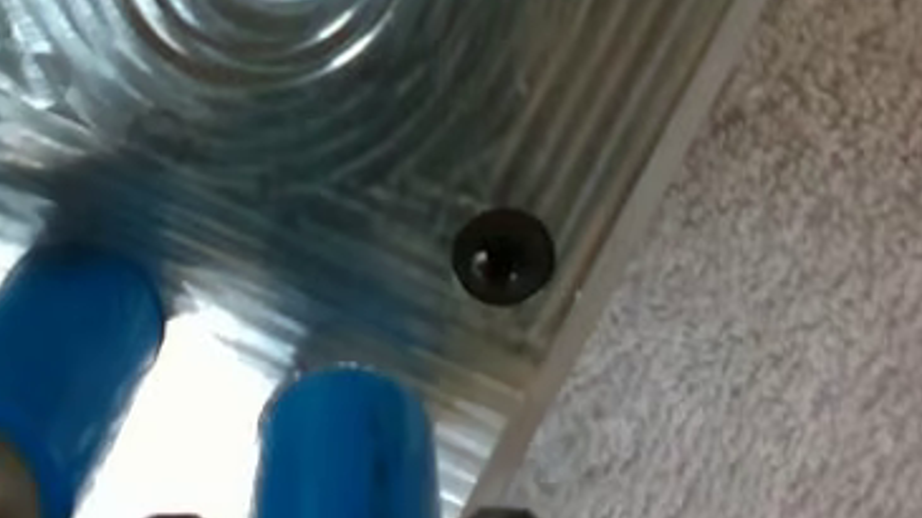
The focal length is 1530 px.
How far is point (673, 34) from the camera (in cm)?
15.4
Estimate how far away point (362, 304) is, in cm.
16.2
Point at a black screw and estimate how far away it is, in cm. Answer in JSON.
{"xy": [503, 259], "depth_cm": 16.0}
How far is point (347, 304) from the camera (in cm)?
16.2
